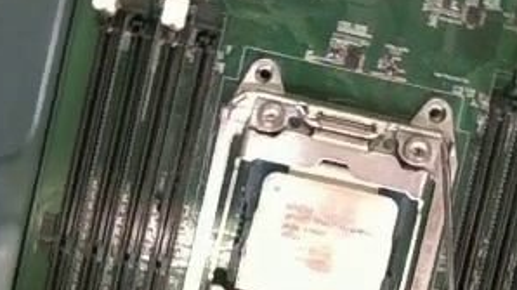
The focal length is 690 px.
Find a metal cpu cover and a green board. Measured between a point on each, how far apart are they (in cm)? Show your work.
Metal cpu cover: at (321, 210), depth ≈ 21.0 cm
Green board: at (379, 13), depth ≈ 21.7 cm
Offset across the image ≈ 6.4 cm
Depth offset = 21.7 − 21.0 = 0.7 cm
Total distance = √(offset across the image² + depth offset²) = √(6.4² + 0.7²) = 6.4 cm
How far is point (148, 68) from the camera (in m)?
0.214
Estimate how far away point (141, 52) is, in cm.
21.2
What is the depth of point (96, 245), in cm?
21.6
